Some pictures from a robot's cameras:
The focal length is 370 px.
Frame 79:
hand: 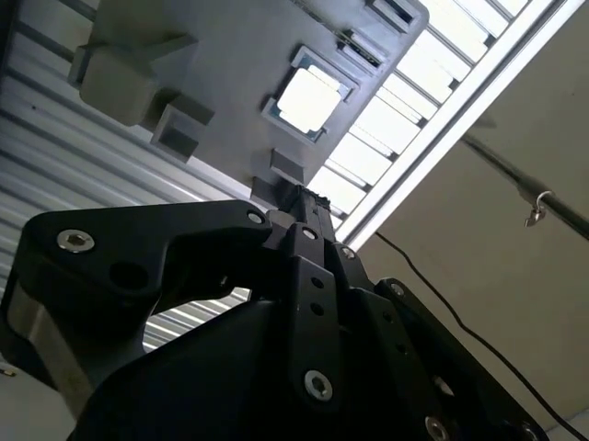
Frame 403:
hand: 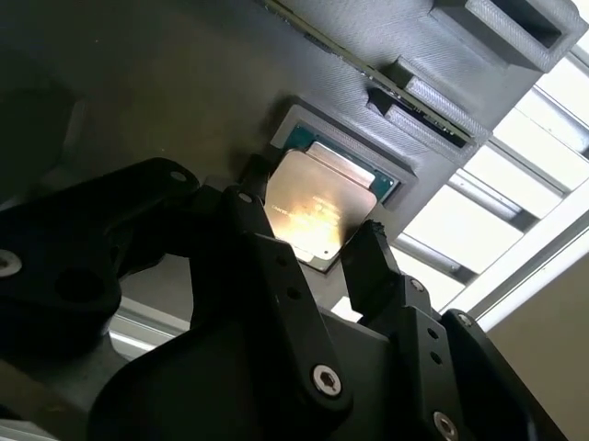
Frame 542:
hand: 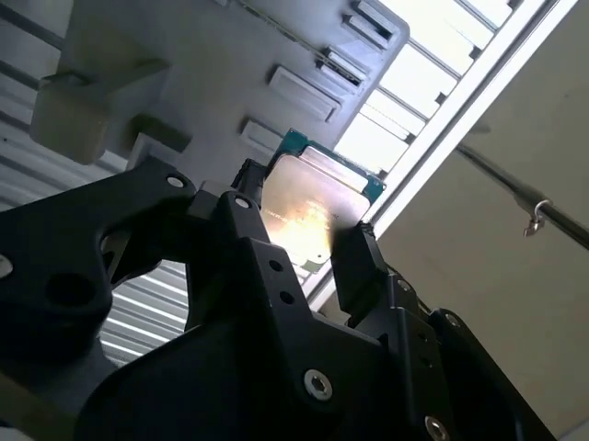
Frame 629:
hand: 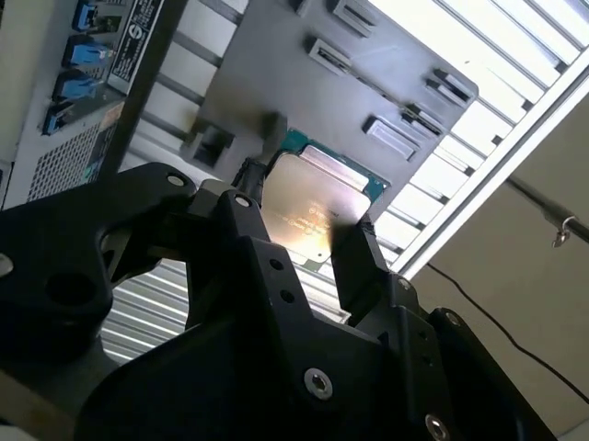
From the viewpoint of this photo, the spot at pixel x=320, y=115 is 34.5 centimeters away.
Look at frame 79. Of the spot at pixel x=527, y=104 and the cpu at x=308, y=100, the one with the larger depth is the spot at pixel x=527, y=104.
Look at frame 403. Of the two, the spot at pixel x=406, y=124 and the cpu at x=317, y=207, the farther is the cpu at x=317, y=207.
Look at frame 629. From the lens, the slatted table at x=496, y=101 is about 35.0 centimeters away.
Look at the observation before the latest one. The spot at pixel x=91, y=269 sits 6.6 centimeters from the camera.
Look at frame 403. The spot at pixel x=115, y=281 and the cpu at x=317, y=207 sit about 9.1 centimeters from each other.
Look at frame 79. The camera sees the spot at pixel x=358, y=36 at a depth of 26.4 centimeters.
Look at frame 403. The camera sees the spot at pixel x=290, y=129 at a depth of 13.1 centimeters.
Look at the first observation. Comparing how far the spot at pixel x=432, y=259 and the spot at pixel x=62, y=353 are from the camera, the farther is the spot at pixel x=432, y=259.
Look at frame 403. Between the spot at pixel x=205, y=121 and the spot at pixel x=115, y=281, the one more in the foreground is the spot at pixel x=115, y=281.
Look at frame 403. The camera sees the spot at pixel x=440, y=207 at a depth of 17.0 centimeters.
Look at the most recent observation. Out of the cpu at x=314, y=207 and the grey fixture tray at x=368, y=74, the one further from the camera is the grey fixture tray.
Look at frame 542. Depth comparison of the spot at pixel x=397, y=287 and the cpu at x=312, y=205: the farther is the cpu at x=312, y=205.
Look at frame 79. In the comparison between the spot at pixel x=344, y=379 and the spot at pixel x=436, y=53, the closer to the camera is the spot at pixel x=344, y=379.
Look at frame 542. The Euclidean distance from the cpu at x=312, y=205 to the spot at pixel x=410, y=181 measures 22.6 centimeters.
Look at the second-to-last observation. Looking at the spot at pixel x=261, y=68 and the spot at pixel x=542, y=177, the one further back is the spot at pixel x=542, y=177.
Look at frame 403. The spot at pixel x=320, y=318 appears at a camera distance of 7.6 centimeters.
